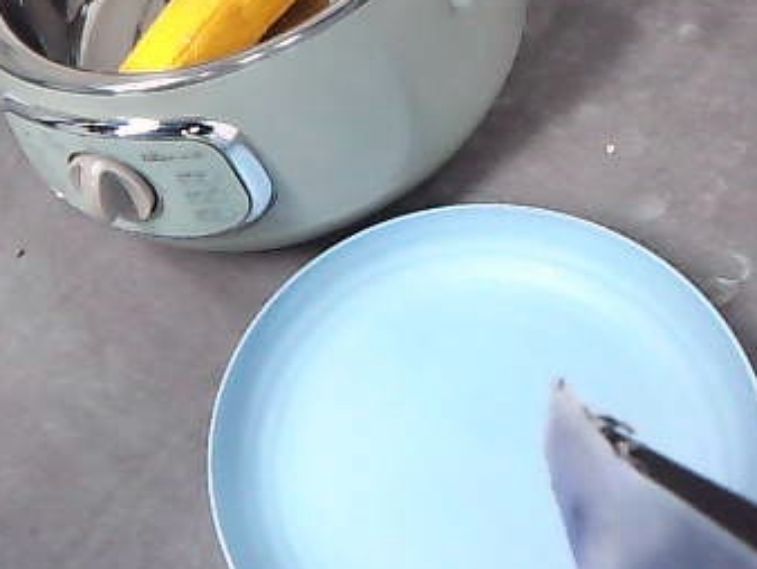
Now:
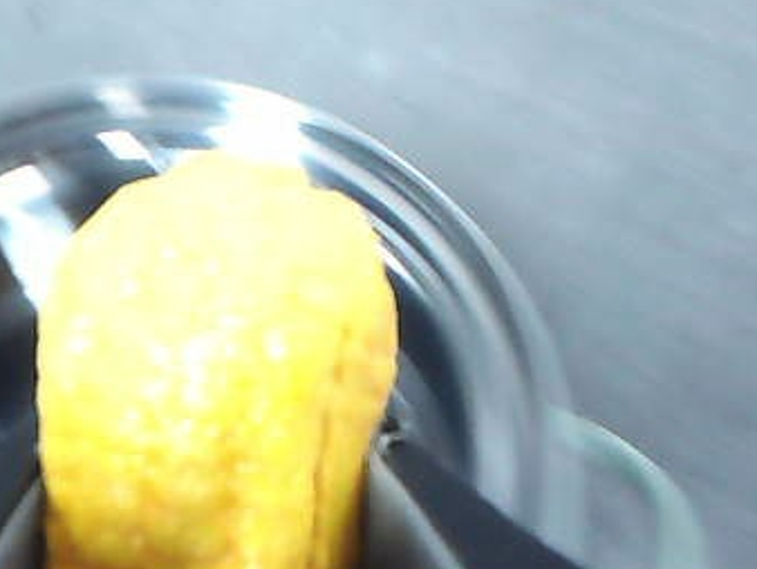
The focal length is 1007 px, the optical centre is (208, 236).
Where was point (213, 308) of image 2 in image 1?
out of view
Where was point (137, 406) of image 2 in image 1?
out of view
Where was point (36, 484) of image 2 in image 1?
on the gripper
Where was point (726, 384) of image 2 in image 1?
out of view
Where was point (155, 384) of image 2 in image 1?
out of view
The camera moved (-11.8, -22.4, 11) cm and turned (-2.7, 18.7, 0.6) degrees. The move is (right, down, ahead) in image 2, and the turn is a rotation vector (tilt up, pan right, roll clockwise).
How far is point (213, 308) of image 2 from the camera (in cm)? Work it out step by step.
In image 1: out of view, so can't triangulate
Depth ≈ 10.2 cm
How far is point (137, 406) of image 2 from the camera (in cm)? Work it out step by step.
In image 1: out of view, so can't triangulate
Depth ≈ 9.8 cm
